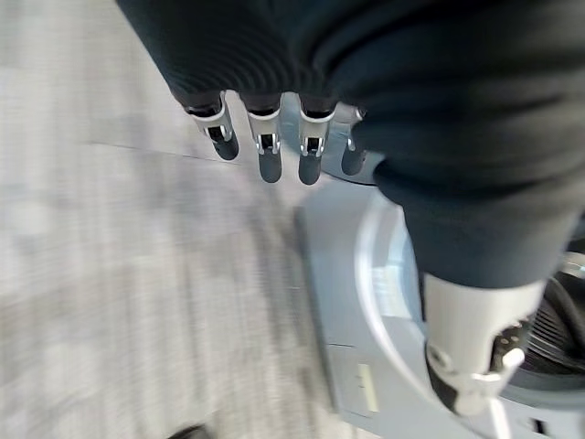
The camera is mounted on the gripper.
(1) Is it the case that point 420,347 is closer to the camera than point 335,363? Reply YES or NO.
Solution: YES
(2) I need to know: is point 330,388 over 40 in from the camera? Reply YES or NO.
Solution: NO
(3) How far is point 330,388 to point 335,363?
Solution: 3.0 in
(4) Figure out the depth difference between point 346,390 and the closer point 22,169
Solution: 5.4 in
(5) Please tell me the depth of point 53,27 as seen from the camera.
Solution: 22.0 in
(6) dist point 22,169 to point 53,27?
Solution: 12.3 in
(7) the depth at point 215,195?
Solution: 25.7 in
(8) What is the true 3D distance from point 346,390 to point 420,347?
Solution: 8.9 in
